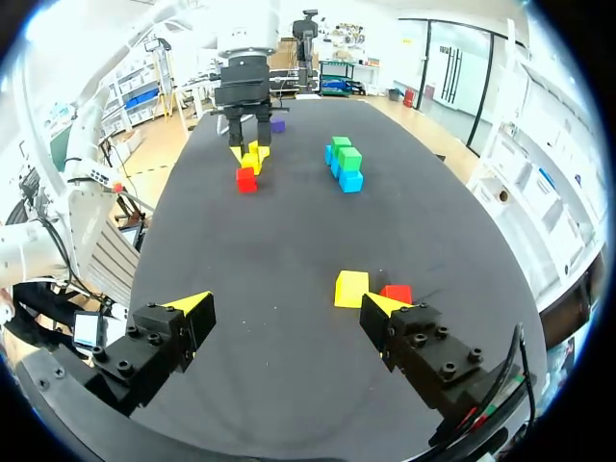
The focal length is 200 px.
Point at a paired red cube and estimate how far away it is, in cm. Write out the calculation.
Location: (244, 175)
Edges: (243, 168), (248, 193)
Size in the image = sqrt((248 - 243)^2 + (193 - 168)^2) = 25 px
Physical size ≈ 4.2 cm
Depth = focal length * physical size / size in the image = 200 * 4.2 / 25 = 33.6 cm
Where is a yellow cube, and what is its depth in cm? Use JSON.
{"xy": [351, 283], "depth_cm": 19.3}
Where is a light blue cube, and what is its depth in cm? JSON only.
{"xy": [337, 168], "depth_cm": 34.3}
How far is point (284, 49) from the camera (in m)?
2.54
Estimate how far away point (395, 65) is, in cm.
329.2
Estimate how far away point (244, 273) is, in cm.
23.4
